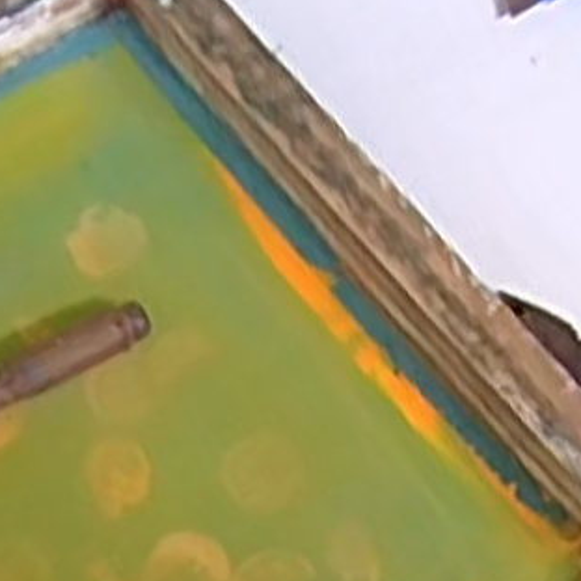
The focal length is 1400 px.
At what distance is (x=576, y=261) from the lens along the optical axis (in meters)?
0.70

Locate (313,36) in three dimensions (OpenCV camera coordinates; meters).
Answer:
(0.012, -0.136, 0.751)

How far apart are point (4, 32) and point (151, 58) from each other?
72 mm

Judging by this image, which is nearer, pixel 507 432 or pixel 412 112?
pixel 507 432

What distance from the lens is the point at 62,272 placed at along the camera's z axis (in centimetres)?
65.6

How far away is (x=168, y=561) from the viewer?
60.3cm

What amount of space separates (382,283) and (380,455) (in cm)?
7.7

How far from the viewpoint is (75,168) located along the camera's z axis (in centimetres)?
67.8

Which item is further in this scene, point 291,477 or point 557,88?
point 557,88

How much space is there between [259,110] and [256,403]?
0.444 feet

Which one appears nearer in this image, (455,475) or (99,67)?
(455,475)

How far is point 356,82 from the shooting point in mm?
744

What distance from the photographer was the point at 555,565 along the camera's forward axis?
60.4 centimetres

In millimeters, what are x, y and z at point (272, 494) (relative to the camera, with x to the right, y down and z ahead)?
(-8, 90, 615)

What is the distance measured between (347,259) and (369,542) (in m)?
0.13

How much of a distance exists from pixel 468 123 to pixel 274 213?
125 mm

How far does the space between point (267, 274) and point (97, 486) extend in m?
0.13

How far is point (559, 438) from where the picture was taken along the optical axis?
58.9 cm

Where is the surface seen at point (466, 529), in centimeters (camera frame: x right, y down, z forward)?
(7.7, 10.4, 61.0)

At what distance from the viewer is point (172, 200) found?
671mm

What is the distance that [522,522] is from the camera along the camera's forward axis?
613mm
